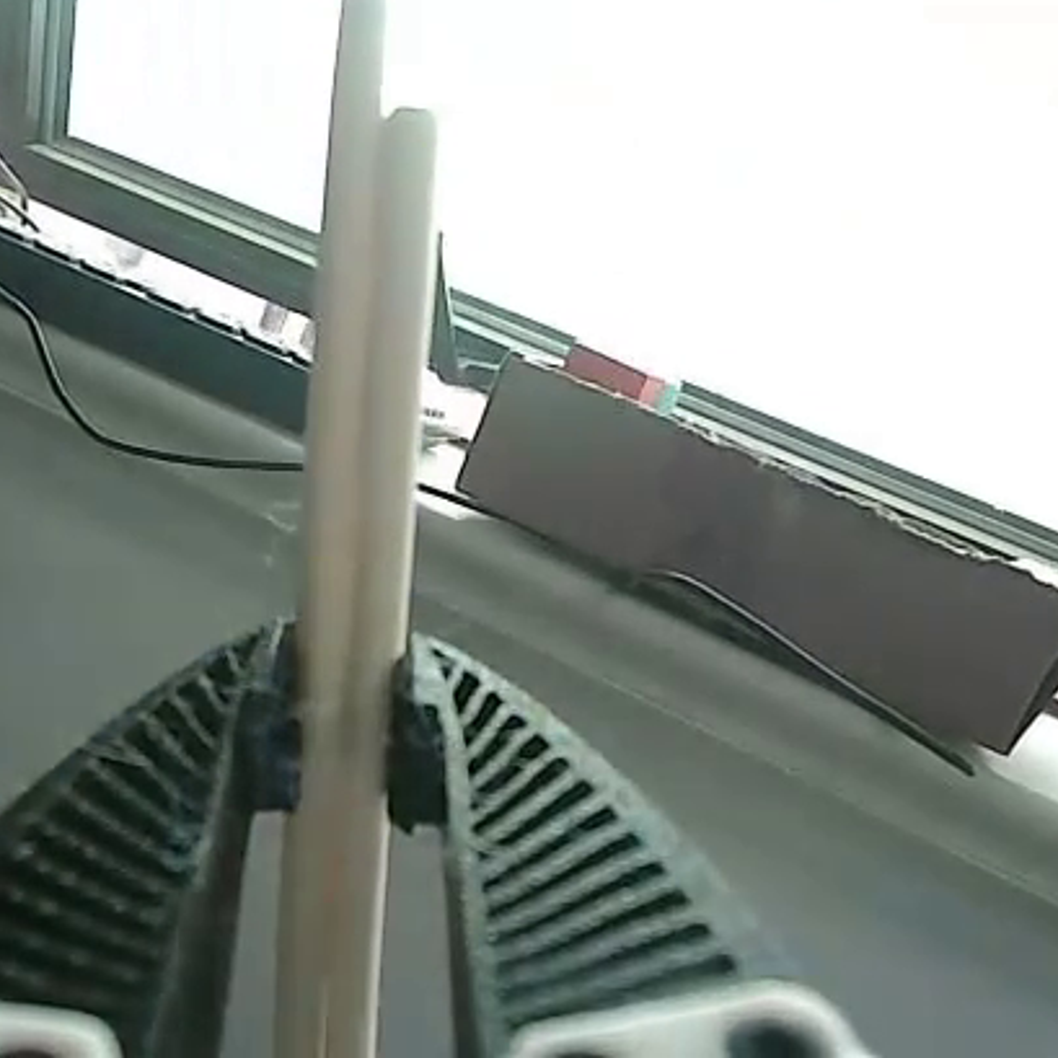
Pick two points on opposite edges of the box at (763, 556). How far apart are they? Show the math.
Physical size ~ 18.1 cm
Opposite edges: (480, 434), (1057, 683)
Size in pixels = sqrt((1057 - 480)**2 + (683 - 434)**2) = 628 px
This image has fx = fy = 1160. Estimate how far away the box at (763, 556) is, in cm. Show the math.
Depth = focal length * physical size / size in pixels = 1160 * 18.1 / 628 = 33.4 cm
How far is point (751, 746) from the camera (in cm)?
35.9
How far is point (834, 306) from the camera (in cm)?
71.1
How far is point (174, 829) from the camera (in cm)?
9.4
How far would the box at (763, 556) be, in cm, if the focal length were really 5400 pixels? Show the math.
Depth = focal length * physical size / size in pixels = 5400 * 18.1 / 628 = 155.6 cm
